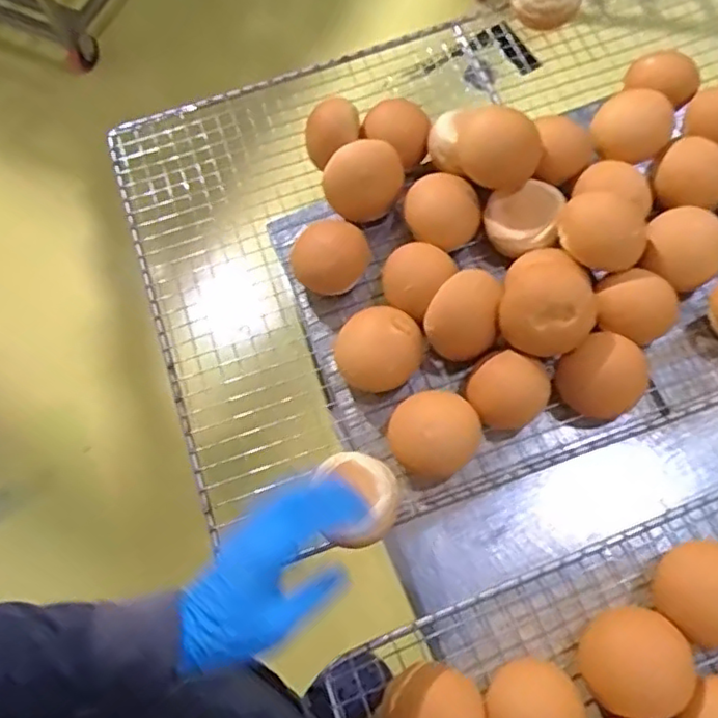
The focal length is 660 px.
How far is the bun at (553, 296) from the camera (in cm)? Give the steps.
Endpoints: (547, 248), (547, 358)
True size ~ 9.7 cm
Apparent size = 358 - 248 = 110 px
Depth = focal length * true size / apparent size = 660 * 9.7 / 110 = 58.2 cm
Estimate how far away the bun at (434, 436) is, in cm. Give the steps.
Endpoints: (386, 436), (482, 436)
True size ~ 8.8 cm
Apparent size = 482 - 386 = 96 px
Depth = focal length * true size / apparent size = 660 * 8.8 / 96 = 60.5 cm
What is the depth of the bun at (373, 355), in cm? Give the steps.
Endpoints: (333, 350), (424, 350)
True size ~ 8.7 cm
Apparent size = 424 - 333 = 91 px
Depth = focal length * true size / apparent size = 660 * 8.7 / 91 = 63.1 cm
